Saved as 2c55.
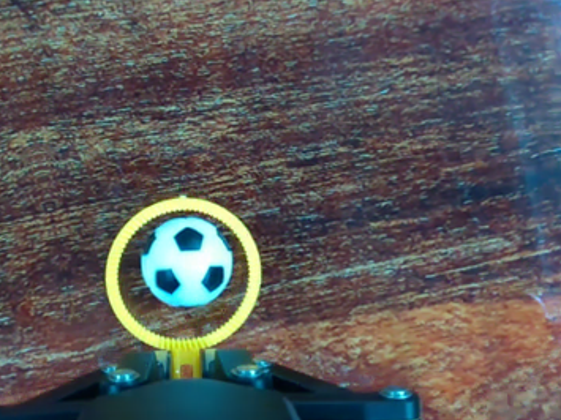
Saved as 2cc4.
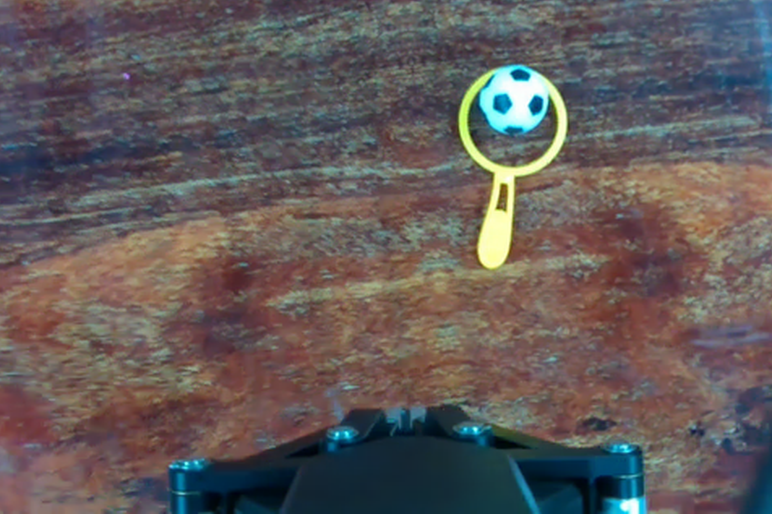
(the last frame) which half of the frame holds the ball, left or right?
Right.
